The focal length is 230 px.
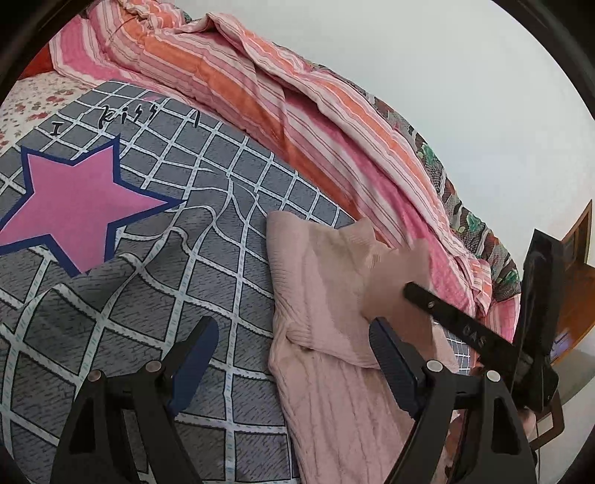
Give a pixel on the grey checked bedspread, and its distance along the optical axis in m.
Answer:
(208, 194), 0.193 m

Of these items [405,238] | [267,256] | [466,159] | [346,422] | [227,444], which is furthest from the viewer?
[466,159]

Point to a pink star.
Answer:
[78,197]

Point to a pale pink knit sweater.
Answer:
[320, 268]

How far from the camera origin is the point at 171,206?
0.17 meters

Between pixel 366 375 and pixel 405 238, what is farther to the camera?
pixel 405 238

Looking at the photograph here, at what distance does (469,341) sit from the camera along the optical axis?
0.11 meters

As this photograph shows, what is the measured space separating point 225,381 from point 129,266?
0.286 ft

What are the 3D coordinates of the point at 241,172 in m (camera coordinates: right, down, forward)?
(-0.067, -0.111, 0.275)

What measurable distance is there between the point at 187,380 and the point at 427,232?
1.611ft

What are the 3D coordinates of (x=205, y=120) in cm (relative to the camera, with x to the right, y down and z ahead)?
(-11.4, -17.7, 24.0)

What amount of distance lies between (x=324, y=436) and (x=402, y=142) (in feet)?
1.66

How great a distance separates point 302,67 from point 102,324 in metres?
0.49

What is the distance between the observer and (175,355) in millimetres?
74

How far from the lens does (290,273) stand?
215 mm

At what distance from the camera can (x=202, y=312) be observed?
141mm

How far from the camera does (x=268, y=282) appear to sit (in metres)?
0.21

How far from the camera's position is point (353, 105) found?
33.6cm

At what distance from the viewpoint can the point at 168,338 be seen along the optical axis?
11.3 cm

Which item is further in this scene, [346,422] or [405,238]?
[405,238]
